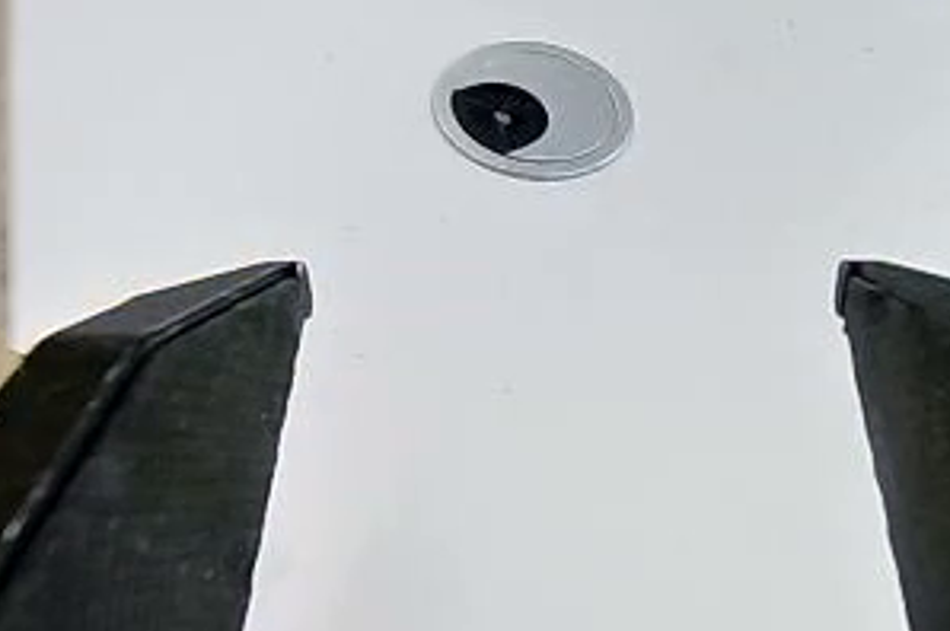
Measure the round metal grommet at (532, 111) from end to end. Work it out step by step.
Real size ~ 5.7 cm
Edge pixels: (435, 111), (629, 111)
Size in the image = 629 - 435 = 194 px
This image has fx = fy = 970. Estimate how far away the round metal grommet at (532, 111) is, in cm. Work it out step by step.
Distance from the camera = focal length * real size / size in the image = 970 * 5.7 / 194 = 28.5 cm
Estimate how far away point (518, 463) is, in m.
0.210
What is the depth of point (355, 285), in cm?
23.4
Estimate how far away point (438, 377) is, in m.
0.221
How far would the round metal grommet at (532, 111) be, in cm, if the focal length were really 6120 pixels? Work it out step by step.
Distance from the camera = focal length * real size / size in the image = 6120 * 5.7 / 194 = 179.8 cm
